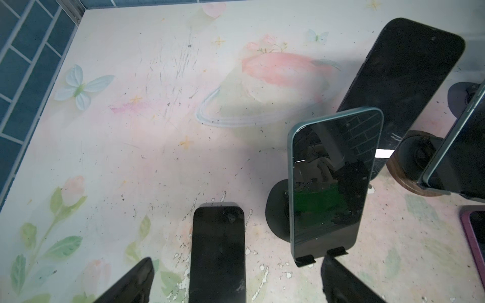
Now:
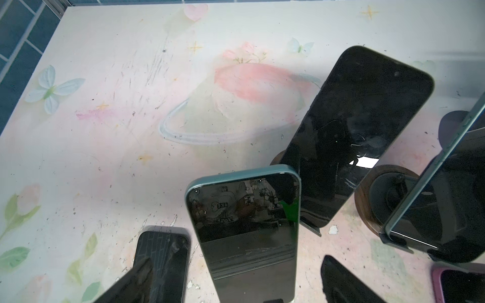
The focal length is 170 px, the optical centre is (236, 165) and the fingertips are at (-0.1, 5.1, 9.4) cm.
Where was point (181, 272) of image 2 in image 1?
[241, 238]
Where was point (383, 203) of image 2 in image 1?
[412, 162]
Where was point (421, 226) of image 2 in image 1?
[456, 171]
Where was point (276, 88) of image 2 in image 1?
[301, 72]
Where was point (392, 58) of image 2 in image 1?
[429, 26]
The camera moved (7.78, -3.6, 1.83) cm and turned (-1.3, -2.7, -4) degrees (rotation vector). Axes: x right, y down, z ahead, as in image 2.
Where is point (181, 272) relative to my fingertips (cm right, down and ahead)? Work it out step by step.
Same point in image 1: (241, 238)
Lens distortion: small
Corrected for the turn = (241, 238) rotated by (1.3, 2.7, 4) degrees = (244, 234)
Disparity in x = 244 - 181 = 63 px
Pixels from centre = 244 - 236 = 8 px
Depth = (focal length × move right - pixels from centre × move ahead) / disparity = (170 × 7.78 - 8 × 1.83) / 63 = (1322.6 - 14.64) / 63 = 1307.96 / 63 = 20.8 cm
Right of the camera ≈ -6.6 cm
Down from the camera ≈ 12.1 cm
From the fingertips = (right, down, depth) - fingertips = (-6.6, 12.1, 20.8) - (-0.1, 5.1, 9.4) = (-6.5, 7.0, 11.4) cm
Would the fingertips close on that exact spot? no
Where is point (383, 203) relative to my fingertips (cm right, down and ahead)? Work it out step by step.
Same point in image 1: (412, 162)
Lens distortion: small
Corrected for the turn = (412, 162) rotated by (1.3, 2.7, 4) degrees = (429, 171)
Disparity in x = 429 - 383 = 46 px
Pixels from centre = 429 - 236 = 193 px
Depth = (focal length × move right - pixels from centre × move ahead) / disparity = (170 × 7.78 - 193 × 1.83) / 46 = (1322.6 - 353.19) / 46 = 969.41 / 46 = 21.1 cm
Right of the camera ≈ 18.4 cm
Down from the camera ≈ 4.4 cm
From the fingertips = (right, down, depth) - fingertips = (18.4, 4.4, 21.1) - (-0.1, 5.1, 9.4) = (18.5, -0.7, 11.7) cm
Would the fingertips close on that exact spot? no
